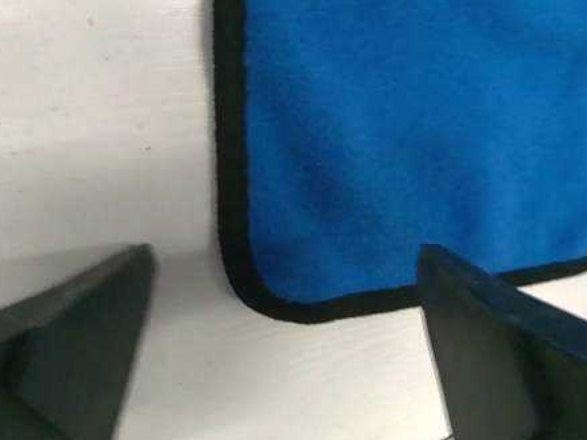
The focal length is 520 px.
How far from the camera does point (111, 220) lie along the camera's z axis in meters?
0.146

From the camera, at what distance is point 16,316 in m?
0.095

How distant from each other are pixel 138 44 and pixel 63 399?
0.086 meters

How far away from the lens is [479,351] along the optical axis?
102mm

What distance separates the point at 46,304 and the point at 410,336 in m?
0.147

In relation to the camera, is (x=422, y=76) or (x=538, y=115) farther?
(x=538, y=115)

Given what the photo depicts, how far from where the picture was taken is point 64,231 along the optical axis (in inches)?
5.58

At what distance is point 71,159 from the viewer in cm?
13.6

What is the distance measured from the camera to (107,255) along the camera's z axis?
5.85 inches

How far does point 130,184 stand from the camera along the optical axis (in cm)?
14.5

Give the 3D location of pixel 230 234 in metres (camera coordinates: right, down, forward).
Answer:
(-0.019, 0.004, 0.159)

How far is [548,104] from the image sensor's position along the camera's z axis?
0.195 m

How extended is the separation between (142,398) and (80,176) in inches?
2.92

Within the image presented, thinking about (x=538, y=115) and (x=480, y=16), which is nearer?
(x=480, y=16)

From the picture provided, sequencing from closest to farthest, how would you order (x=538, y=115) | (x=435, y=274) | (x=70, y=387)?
(x=70, y=387) → (x=435, y=274) → (x=538, y=115)

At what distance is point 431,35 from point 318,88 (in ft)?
0.140

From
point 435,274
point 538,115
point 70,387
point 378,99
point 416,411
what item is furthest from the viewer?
point 416,411

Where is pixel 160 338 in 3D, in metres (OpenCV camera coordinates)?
(-0.041, 0.036, 0.164)

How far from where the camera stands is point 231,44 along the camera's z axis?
139 mm

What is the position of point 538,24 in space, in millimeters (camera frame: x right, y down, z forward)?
(87, -70, 180)

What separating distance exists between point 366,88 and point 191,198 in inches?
2.46

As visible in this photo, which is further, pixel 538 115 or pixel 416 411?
pixel 416 411

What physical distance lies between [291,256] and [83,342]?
7.5 centimetres
